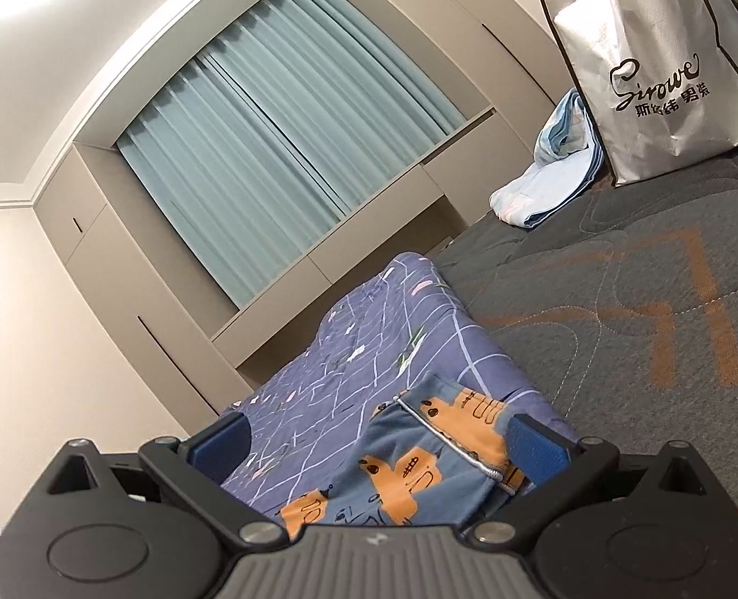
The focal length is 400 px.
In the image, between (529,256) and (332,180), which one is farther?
(332,180)

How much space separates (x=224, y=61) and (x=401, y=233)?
168.3 cm

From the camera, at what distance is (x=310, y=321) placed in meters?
2.066

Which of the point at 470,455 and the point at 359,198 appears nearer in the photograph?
the point at 470,455

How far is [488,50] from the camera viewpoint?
5.339 feet

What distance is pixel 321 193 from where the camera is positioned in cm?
226.4

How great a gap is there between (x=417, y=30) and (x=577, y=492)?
216.0cm

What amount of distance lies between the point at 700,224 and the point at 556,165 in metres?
0.635

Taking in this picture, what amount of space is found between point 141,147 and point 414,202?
1.936 meters

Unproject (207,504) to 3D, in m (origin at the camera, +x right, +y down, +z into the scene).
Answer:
(-0.030, 0.037, 0.062)

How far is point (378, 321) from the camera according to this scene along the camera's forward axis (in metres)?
0.770

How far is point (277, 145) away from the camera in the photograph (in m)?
2.231

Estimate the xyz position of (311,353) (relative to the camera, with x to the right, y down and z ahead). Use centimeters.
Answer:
(-17.9, 16.4, 121.9)

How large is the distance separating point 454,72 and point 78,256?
2367mm

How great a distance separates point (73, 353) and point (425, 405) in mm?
2204

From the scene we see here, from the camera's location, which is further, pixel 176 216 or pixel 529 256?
pixel 176 216

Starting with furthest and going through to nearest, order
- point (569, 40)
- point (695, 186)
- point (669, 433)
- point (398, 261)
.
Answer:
point (398, 261) > point (569, 40) > point (695, 186) > point (669, 433)

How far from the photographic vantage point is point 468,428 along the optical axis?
0.203 meters

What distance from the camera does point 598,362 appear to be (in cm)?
24.0

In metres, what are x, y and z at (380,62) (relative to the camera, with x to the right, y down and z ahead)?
(0.060, -1.425, 2.094)

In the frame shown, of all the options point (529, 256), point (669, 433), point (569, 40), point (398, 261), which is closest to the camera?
point (669, 433)

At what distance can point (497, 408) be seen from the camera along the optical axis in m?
0.187

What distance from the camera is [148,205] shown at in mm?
2292
